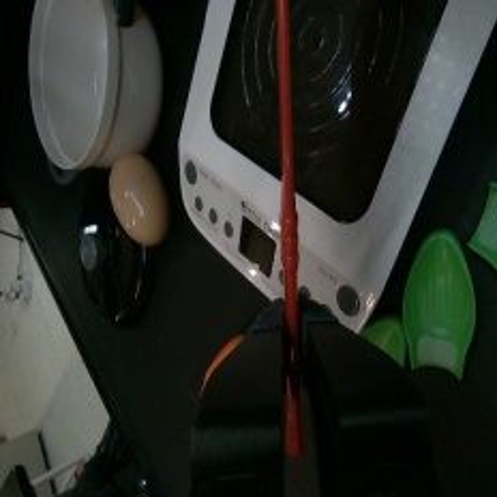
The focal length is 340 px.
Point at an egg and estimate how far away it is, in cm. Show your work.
Position in the image: (140, 198)
Endpoints: (114, 209), (163, 193)
Size in pixels = sqrt((163 - 114)^2 + (209 - 193)^2) = 52 px
Real size: about 3.8 cm
Depth = focal length * real size / size in pixels = 340 * 3.8 / 52 = 24.8 cm
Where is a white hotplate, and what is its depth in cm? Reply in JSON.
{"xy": [354, 97], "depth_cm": 16.0}
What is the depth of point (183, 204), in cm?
27.3
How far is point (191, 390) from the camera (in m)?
0.281
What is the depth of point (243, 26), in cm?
19.0
